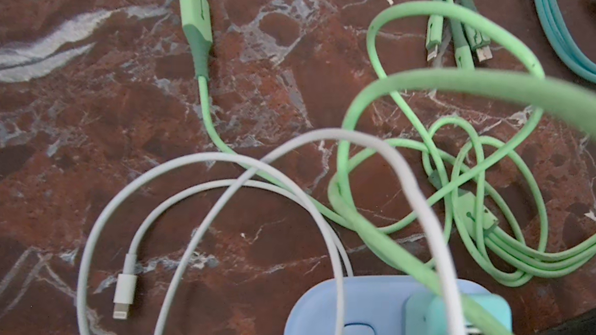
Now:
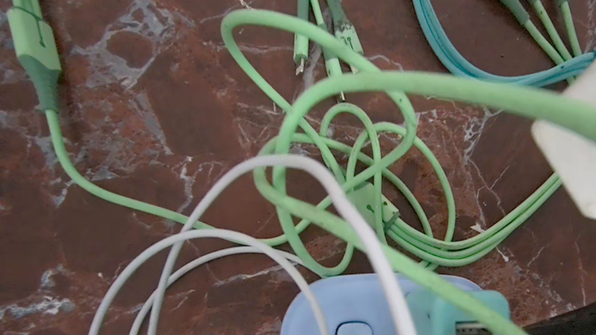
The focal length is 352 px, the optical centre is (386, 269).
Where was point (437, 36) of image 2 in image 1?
[558, 29]
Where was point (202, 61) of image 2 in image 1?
[342, 43]
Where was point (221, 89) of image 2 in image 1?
[358, 70]
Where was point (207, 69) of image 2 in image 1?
[347, 50]
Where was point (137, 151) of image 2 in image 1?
[281, 123]
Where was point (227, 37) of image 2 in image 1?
[365, 24]
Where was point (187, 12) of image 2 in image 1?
out of view
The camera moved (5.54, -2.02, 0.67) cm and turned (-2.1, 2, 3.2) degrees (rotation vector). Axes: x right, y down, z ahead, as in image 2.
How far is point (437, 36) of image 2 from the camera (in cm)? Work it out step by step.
In image 1: (558, 29)
Lens distortion: small, but non-square pixels can throw off triangulation
Estimated depth: about 18.7 cm
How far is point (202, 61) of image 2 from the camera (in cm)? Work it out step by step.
In image 1: (342, 43)
Lens distortion: small, but non-square pixels can throw off triangulation
Estimated depth: about 17.4 cm
